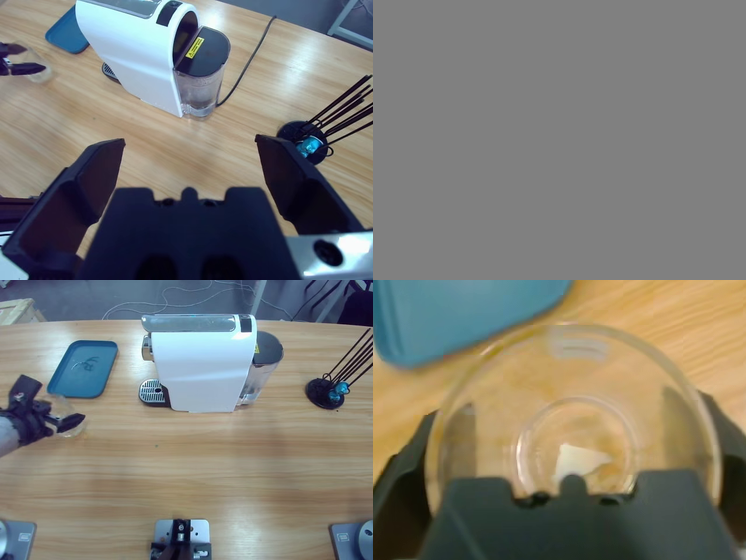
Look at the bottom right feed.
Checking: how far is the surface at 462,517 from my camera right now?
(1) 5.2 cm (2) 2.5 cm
1
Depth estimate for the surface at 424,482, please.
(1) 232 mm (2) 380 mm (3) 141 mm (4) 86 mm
4
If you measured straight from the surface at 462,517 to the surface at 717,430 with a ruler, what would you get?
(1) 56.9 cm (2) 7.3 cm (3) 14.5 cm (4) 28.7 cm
2
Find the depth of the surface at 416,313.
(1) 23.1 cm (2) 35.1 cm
1
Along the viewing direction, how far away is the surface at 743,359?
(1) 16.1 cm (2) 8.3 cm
1
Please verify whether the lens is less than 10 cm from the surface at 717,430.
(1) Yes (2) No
1
